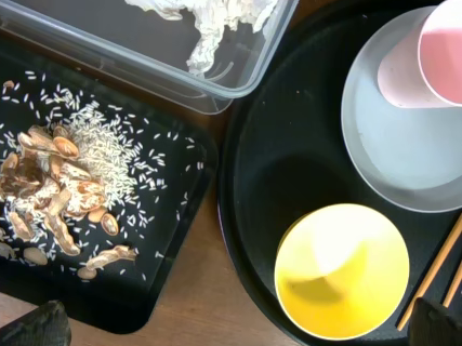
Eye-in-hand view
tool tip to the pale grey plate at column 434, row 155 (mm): 324
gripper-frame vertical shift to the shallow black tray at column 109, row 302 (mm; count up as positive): -160
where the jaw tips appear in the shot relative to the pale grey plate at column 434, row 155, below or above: below
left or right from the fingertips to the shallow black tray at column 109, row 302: left
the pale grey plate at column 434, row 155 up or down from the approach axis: down
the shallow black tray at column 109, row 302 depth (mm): 324
